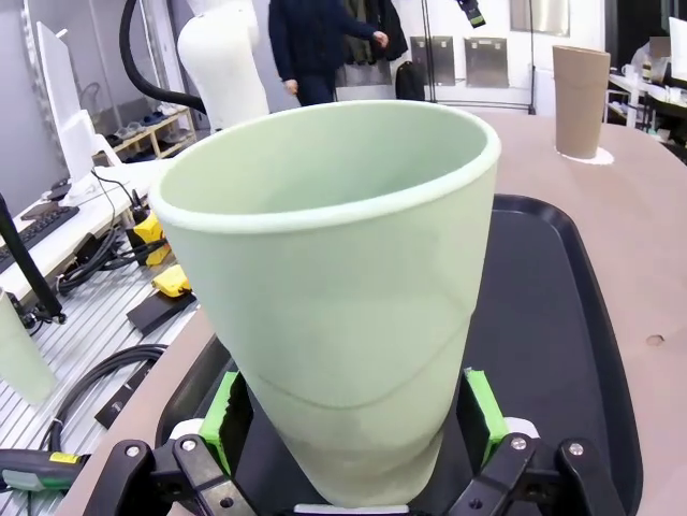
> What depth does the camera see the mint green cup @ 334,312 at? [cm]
Roughly 7.0 centimeters.
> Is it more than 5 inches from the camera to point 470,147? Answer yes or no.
No.
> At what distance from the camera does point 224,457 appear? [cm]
That's 9.9 centimeters.
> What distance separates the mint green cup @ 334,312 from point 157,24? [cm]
Looks like 414.2 centimeters.
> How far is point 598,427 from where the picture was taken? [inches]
It's roughly 6.7 inches from the lens.
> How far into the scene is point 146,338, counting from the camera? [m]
I'd estimate 0.500 meters.
